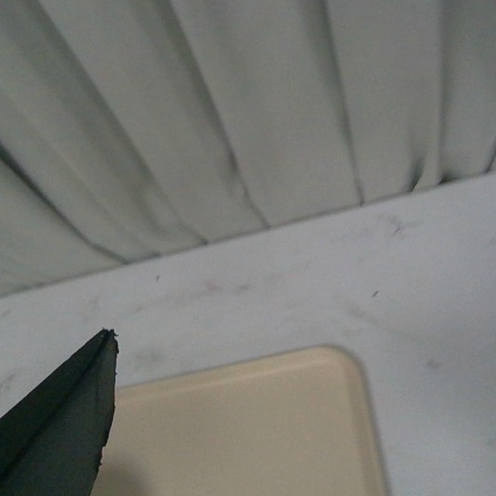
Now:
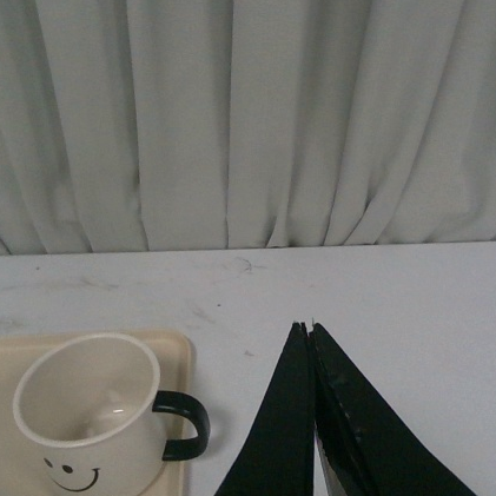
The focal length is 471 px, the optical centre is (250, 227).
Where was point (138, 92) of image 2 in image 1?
[203, 67]
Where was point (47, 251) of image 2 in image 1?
[161, 253]
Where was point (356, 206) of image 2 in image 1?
out of view
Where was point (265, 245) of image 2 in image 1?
[412, 189]
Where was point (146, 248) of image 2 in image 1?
[266, 225]
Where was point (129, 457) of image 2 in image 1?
out of view
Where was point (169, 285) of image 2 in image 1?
[306, 274]
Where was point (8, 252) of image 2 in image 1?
[124, 263]
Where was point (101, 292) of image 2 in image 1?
[232, 299]
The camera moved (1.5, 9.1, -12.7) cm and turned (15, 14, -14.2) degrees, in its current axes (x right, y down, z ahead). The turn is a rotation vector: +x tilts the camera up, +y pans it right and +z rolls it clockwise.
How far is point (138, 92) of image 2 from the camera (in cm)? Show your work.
In image 1: (203, 67)
Lens distortion: small
With the camera's turn undone = (203, 67) rotated by (-15, -14, 14.2) degrees = (114, 171)
Parallax in y = 171 − 92 = 79 px
Pixels from centre = 171 − 227 = -56 px
Depth = (focal length × move down − pixels from centre × move ahead) ÷ parallax = (471 × 9.1 − (-56) × (-12.7)) ÷ 79 = (4286.1 − 711.2) ÷ 79 = 3574.9 ÷ 79 = 45.3 cm
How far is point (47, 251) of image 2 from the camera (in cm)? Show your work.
In image 1: (161, 253)
Lens distortion: small
With the camera's turn undone = (161, 253) rotated by (-15, -14, 14.2) degrees = (6, 347)
Parallax in y = 347 − 251 = 96 px
Pixels from centre = 347 − 227 = 120 px
Depth = (focal length × move down − pixels from centre × move ahead) ÷ parallax = (471 × 9.1 − 120 × (-12.7)) ÷ 96 = (4286.1 − (-1524)) ÷ 96 = 5810.1 ÷ 96 = 60.5 cm
